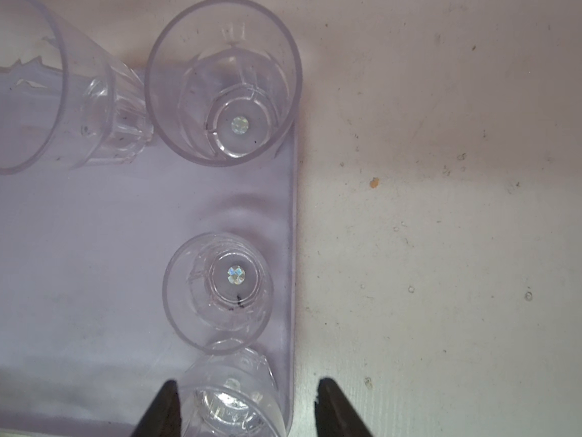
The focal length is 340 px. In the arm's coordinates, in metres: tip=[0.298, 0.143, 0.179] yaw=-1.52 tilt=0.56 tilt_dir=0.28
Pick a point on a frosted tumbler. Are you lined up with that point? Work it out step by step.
Frosted tumbler: pixel (223, 96)
Going straight down, the gripper lands at: (271, 294)
Gap right in the image: about -0.036 m
Gap up in the image: about 0.142 m
Image right, in the arm's axes = (cos(yaw), sin(yaw)) = (cos(-1.52), sin(-1.52)) = (0.051, -0.999)
Image up, in the arm's axes = (-sin(yaw), cos(yaw)) = (0.999, 0.051)
Move = gap right * image right + gap up * image up = -0.036 * (0.051, -0.999) + 0.142 * (0.999, 0.051) = (0.140, 0.043) m
Goal = tip + move = (0.298, 0.143) + (0.140, 0.043) = (0.438, 0.186) m
Length of the move = sqrt(0.140^2 + 0.043^2) = 0.146 m
Lined up (within 0.02 m)? 0.146 >= 0.02, so no
